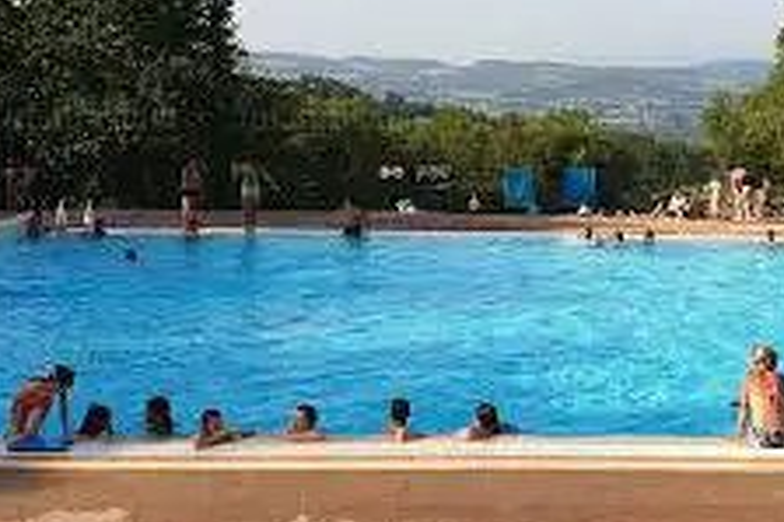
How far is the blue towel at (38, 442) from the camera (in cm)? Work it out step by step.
Edge pixels: (7, 442), (71, 442)
Actual size ~ 41.2 cm
Size in pixels = 71 - 7 = 64 px
Focal length ~ 1430 px
Depth = focal length * actual size / size in pixels = 1430 * 41.2 / 64 = 920.6 cm
